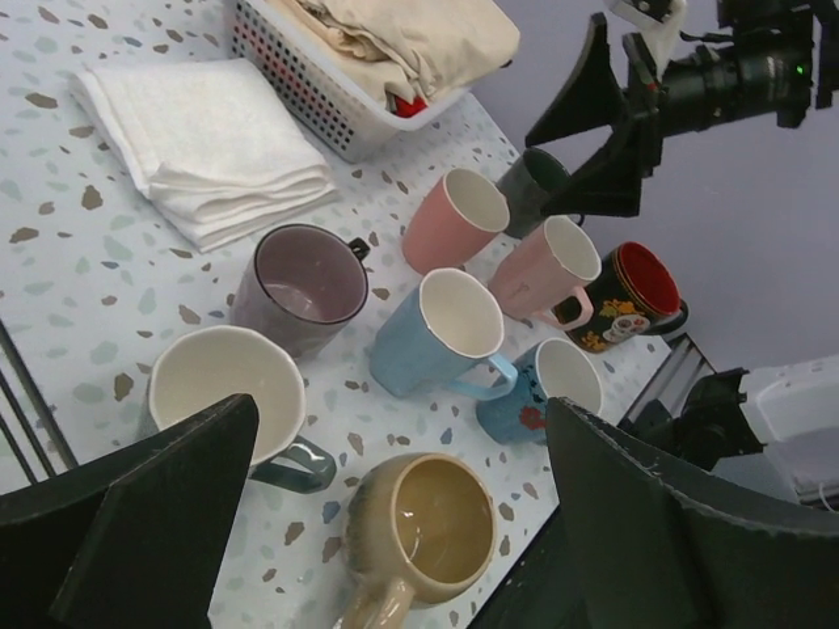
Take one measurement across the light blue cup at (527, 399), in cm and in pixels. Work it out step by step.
True size ≈ 12.0 cm
Opposite edges: (481, 424), (593, 366)
Size in pixels = √((593 − 481)² + (424 − 366)²) = 126 px
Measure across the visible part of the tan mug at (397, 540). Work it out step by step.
True size ≈ 10.0 cm
Opposite edges: (345, 538), (492, 546)
Size in pixels = √((492 − 345)² + (546 − 538)²) = 147 px
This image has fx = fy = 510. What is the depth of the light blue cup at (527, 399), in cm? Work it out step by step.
Depth = focal length × true size ÷ size in pixels = 510 × 12.0 ÷ 126 = 48.6 cm
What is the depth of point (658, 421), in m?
0.654
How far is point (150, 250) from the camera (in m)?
0.411
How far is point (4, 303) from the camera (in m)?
0.338
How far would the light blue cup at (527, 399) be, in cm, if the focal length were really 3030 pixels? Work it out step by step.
Depth = focal length × true size ÷ size in pixels = 3030 × 12.0 ÷ 126 = 288.6 cm
